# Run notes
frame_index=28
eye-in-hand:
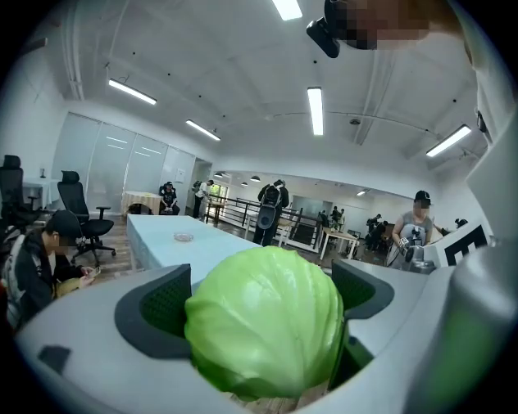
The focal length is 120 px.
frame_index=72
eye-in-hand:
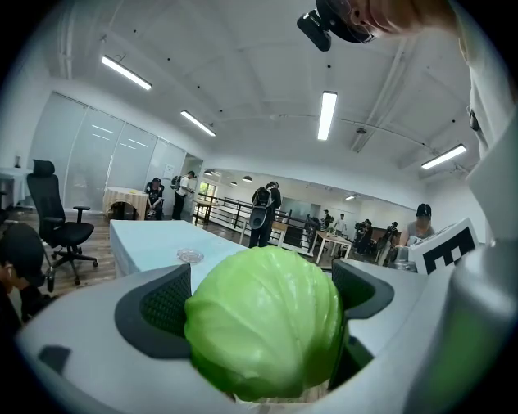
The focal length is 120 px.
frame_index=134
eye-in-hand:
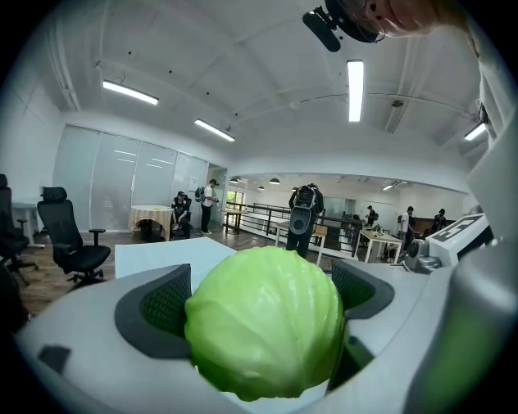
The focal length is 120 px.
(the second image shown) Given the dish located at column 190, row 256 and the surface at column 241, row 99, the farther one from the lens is the surface at column 241, row 99.
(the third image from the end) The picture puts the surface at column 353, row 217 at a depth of 468 cm.
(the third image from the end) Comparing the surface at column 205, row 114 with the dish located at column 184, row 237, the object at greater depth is the surface at column 205, row 114.
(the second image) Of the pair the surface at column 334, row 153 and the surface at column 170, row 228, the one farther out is the surface at column 334, row 153.
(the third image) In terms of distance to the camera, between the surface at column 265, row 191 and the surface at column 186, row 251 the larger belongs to the surface at column 265, row 191.
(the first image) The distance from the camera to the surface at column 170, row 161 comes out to 331 cm.
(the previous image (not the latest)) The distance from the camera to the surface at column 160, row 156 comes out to 288 cm.
